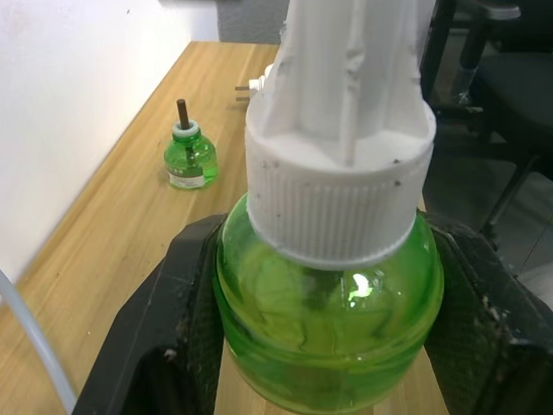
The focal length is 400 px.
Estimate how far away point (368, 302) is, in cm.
6.3
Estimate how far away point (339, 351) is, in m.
0.064
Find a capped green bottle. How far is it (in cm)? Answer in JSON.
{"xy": [328, 291], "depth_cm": 6.2}
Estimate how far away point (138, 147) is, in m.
0.372
